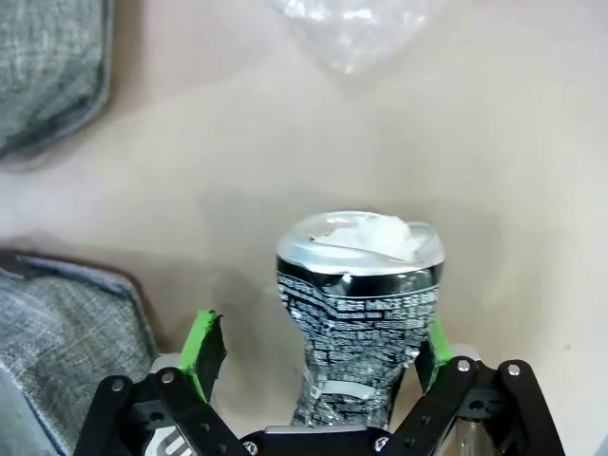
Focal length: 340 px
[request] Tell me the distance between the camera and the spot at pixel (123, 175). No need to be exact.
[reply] It's about 15 centimeters away.
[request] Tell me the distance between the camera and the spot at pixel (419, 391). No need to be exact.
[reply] It's about 16 centimeters away.
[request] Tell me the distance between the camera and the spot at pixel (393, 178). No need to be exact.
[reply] It's about 13 centimeters away.
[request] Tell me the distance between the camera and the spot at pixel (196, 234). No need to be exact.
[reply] It's about 15 centimeters away.
